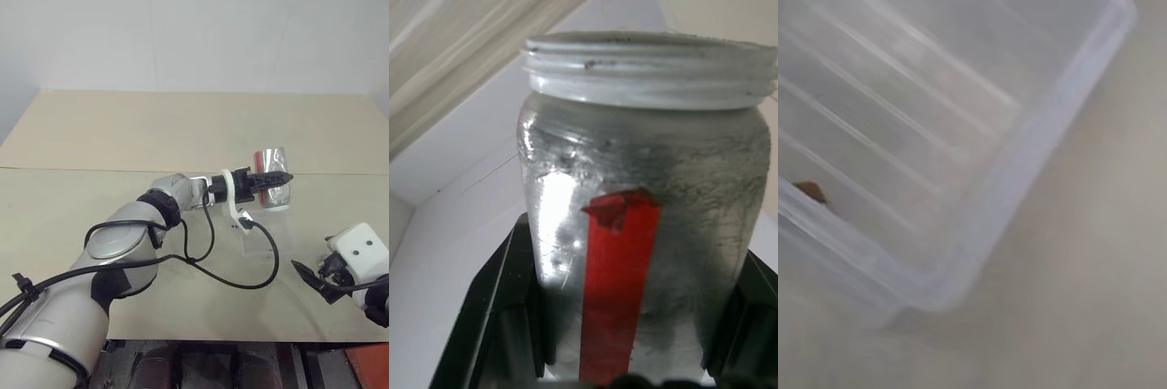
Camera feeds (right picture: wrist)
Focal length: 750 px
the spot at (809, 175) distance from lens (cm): 18.1
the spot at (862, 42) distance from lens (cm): 20.5
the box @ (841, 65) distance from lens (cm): 20.0
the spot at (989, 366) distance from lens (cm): 17.5
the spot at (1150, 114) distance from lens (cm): 22.7
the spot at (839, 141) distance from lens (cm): 18.9
